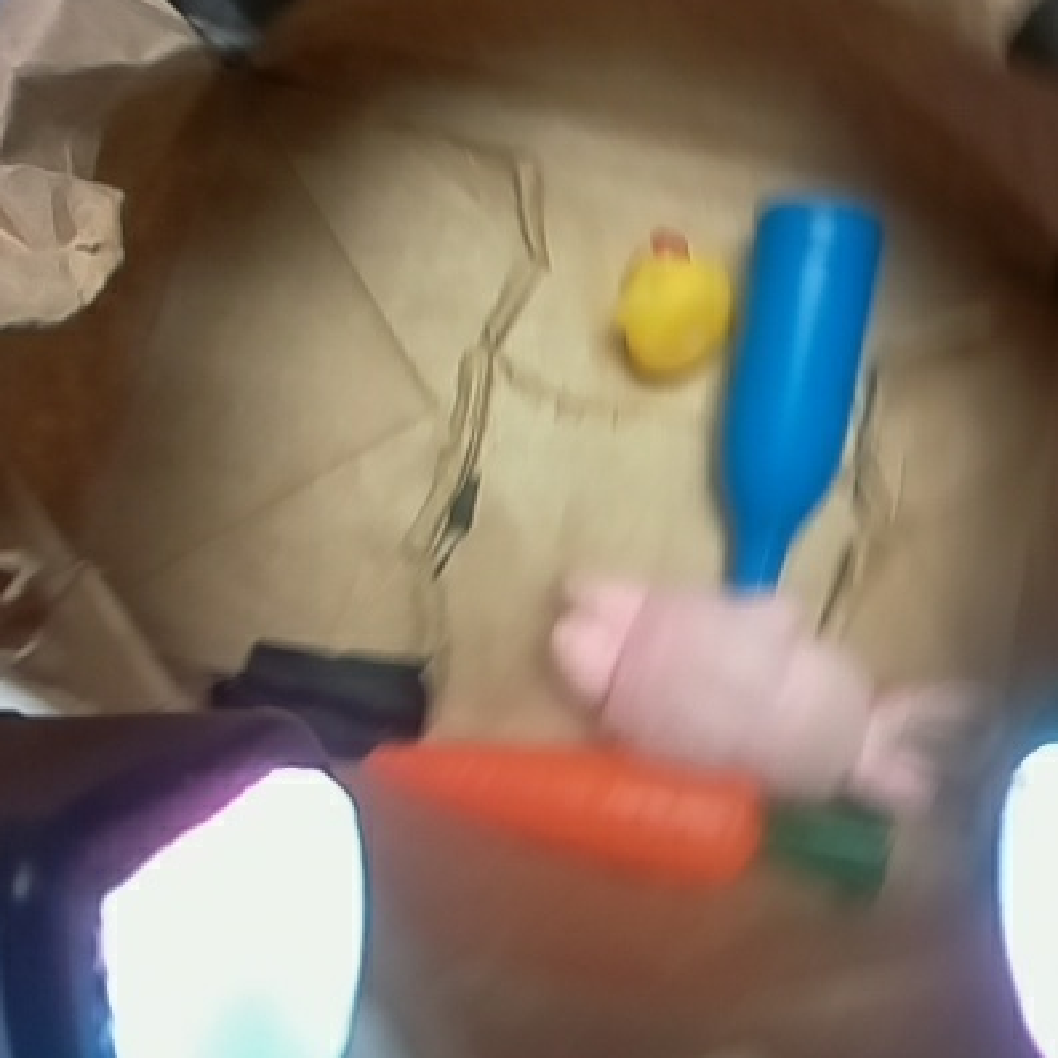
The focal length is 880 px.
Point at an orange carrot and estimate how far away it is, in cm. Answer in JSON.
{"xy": [600, 814], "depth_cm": 19.7}
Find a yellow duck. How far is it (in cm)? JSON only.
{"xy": [670, 310], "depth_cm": 21.9}
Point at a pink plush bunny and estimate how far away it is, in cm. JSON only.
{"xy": [736, 688], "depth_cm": 19.1}
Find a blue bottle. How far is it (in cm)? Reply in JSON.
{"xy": [790, 379], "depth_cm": 21.2}
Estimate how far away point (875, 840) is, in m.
0.198
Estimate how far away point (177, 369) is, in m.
0.219
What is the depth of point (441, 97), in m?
0.230
